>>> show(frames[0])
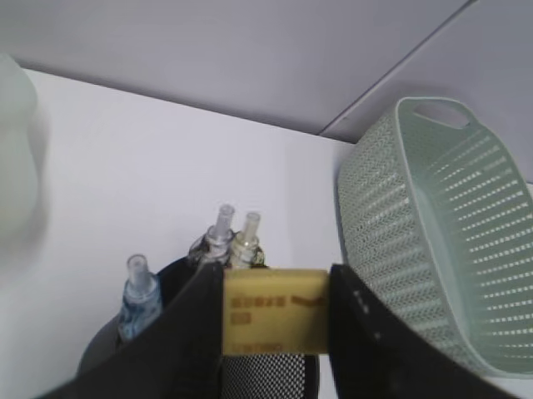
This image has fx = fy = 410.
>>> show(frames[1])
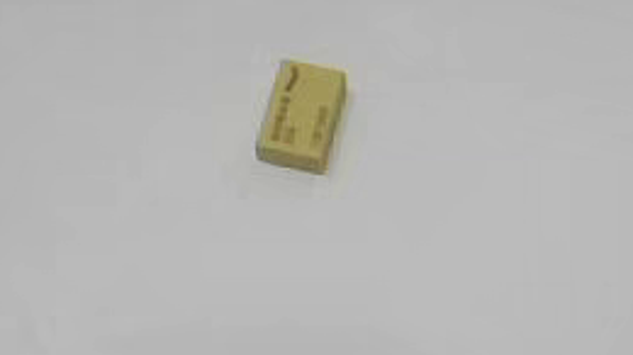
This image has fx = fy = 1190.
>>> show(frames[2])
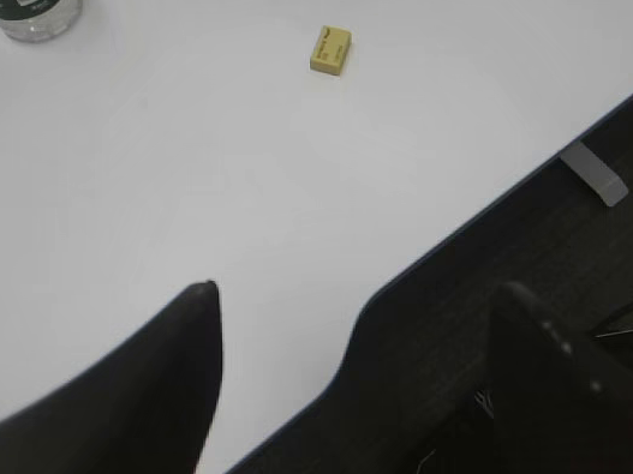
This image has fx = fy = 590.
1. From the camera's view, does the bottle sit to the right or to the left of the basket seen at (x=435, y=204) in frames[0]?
Left.
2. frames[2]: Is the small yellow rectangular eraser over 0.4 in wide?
Yes.
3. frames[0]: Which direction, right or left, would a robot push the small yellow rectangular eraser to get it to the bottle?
Left.
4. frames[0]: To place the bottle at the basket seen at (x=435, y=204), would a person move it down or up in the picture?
Up.
